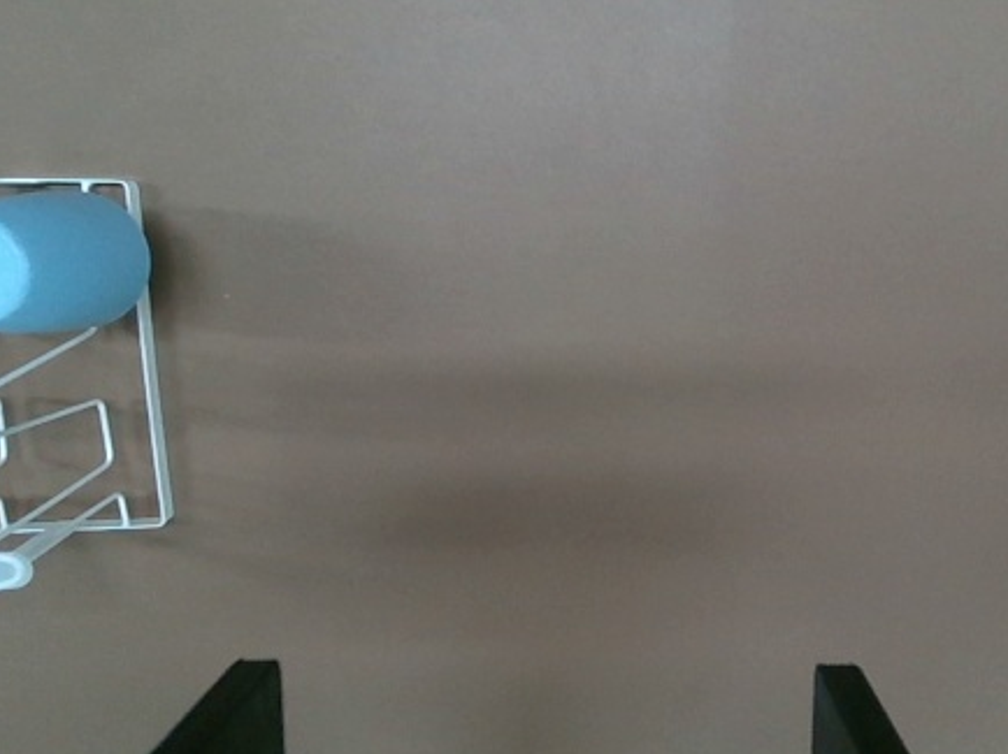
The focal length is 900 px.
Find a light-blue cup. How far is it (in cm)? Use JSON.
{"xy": [33, 261], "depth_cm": 42.4}
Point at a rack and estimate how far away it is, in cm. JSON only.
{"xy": [8, 499], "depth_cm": 59.6}
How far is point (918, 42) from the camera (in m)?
0.571
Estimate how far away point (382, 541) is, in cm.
61.9
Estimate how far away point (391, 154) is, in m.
0.569
